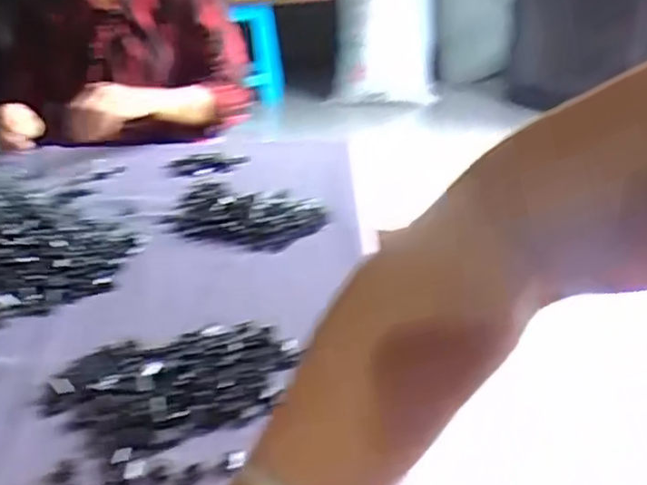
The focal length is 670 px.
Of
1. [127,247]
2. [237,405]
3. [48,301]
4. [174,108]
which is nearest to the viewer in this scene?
[237,405]

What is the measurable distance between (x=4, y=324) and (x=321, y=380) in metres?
0.43

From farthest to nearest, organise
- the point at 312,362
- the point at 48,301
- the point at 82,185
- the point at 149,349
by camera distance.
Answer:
the point at 82,185
the point at 48,301
the point at 149,349
the point at 312,362

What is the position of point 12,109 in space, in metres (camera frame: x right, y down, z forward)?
(-0.495, -0.213, 1.003)

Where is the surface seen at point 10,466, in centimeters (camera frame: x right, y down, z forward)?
(-21.7, 15.6, 43.6)

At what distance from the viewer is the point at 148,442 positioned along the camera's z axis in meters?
0.45

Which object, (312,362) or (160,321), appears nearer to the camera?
(312,362)

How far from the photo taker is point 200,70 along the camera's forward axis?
128.0 cm

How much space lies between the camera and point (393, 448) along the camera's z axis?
28.7 centimetres

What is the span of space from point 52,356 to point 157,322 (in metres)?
0.12

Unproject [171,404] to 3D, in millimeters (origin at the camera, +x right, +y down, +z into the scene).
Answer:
(-113, 120, 484)

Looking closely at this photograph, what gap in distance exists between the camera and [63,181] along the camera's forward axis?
36.76 inches

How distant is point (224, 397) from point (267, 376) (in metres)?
0.04

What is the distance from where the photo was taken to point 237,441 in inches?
18.02

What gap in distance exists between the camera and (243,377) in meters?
0.52

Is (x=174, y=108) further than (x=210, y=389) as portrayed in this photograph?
Yes

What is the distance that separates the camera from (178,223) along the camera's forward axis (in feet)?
2.60

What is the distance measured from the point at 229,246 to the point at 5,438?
333 millimetres

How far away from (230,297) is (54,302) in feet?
0.57

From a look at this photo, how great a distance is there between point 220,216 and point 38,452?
39.1 centimetres

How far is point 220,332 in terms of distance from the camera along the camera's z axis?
1.905ft

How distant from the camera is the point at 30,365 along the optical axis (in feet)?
1.74

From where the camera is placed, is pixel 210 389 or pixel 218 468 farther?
pixel 210 389
